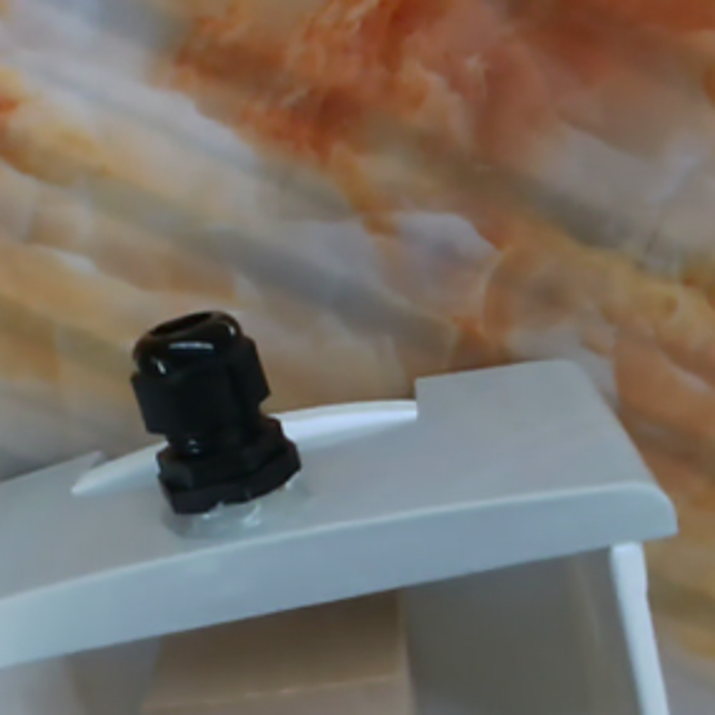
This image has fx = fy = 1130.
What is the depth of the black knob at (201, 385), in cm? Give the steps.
Real span ≈ 3.7 cm
Edges: (179, 318), (239, 499)
Span in pixels = √((239 − 179)² + (499 − 318)²) = 191 px
Distance = focal length × real span / span in pixels = 1130 × 3.7 / 191 = 21.9 cm
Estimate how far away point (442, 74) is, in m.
0.265
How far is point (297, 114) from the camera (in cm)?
27.1
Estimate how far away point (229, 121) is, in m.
0.273
